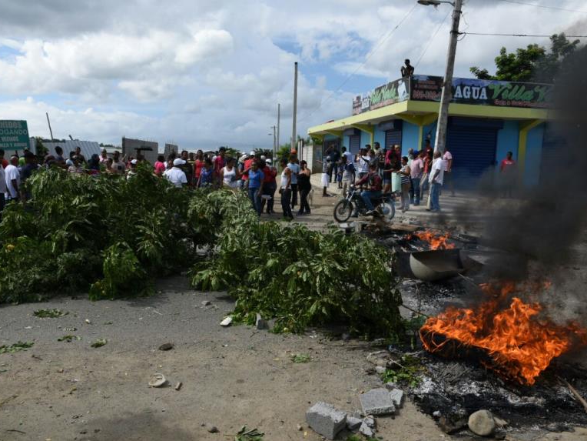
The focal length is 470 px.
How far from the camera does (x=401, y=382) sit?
13.9 feet

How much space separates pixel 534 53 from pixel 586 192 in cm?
2195

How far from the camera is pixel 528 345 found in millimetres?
4338

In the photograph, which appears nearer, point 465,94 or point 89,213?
point 89,213

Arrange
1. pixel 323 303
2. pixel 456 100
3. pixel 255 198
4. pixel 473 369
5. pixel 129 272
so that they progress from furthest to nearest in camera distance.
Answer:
pixel 456 100 → pixel 255 198 → pixel 129 272 → pixel 323 303 → pixel 473 369

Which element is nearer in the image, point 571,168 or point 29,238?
point 571,168

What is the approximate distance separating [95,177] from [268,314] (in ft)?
11.7

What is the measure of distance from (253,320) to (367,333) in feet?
4.41

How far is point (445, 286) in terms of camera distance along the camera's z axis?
7.25 meters

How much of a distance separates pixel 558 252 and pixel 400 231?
4.25 m

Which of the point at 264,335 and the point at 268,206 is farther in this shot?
the point at 268,206

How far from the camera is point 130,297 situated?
642cm

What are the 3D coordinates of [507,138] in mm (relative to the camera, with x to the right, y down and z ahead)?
(9089, -3460, 20207)

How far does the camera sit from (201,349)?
4.87 m

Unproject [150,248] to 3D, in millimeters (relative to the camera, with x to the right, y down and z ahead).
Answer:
(-1966, 392, 6464)

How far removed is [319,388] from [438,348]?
123cm

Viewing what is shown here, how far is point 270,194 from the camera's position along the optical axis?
45.1ft

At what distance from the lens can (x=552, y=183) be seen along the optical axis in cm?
503

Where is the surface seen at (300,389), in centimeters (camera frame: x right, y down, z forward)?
(6, 146, 408)

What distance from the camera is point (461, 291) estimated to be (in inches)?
281

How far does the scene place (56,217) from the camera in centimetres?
666

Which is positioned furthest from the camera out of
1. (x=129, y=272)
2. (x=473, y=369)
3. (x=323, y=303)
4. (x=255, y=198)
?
(x=255, y=198)

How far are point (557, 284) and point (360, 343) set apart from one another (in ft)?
7.34
